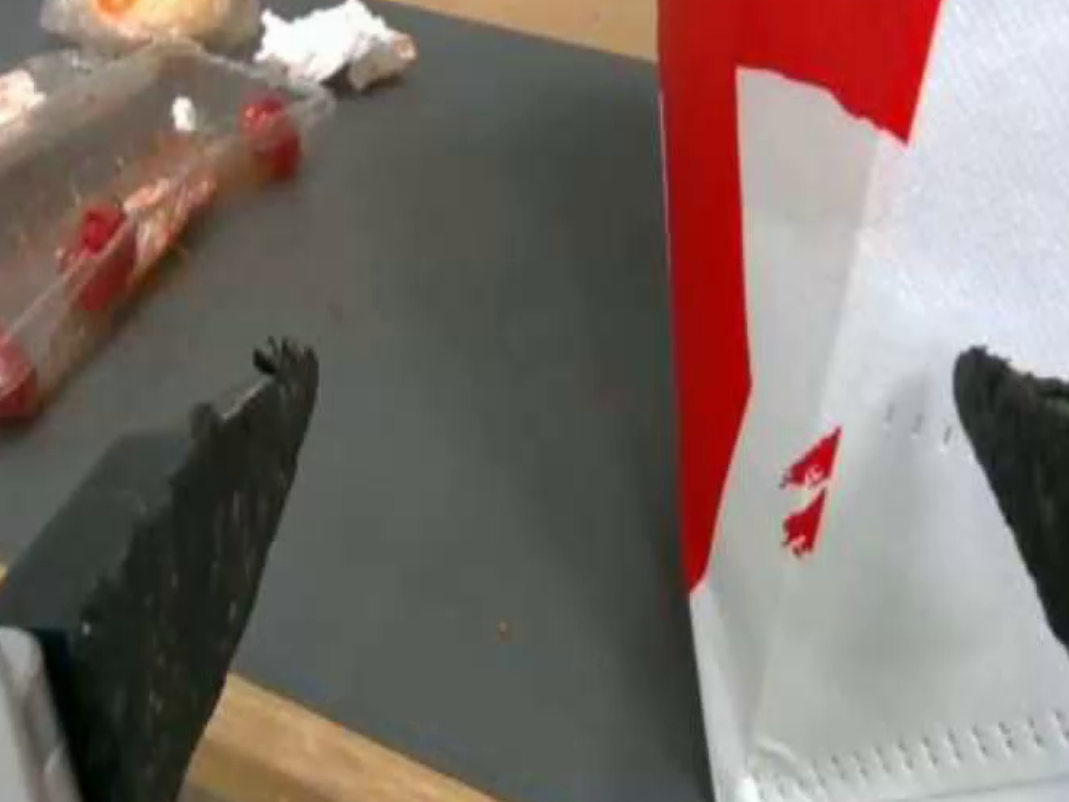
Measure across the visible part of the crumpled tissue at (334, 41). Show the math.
Physical size ≈ 8.6 cm
Opposite edges: (264, 31), (415, 54)
Apparent size = √((415 − 264)² + (54 − 31)²) = 153 px
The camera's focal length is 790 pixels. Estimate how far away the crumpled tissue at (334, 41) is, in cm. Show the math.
Depth = focal length × physical size / apparent size = 790 × 8.6 / 153 = 44.4 cm
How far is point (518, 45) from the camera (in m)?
0.522
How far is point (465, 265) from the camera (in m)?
0.354
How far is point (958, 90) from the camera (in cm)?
12.1
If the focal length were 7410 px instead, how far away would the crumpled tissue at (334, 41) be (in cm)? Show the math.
Depth = focal length × physical size / apparent size = 7410 × 8.6 / 153 = 416.5 cm
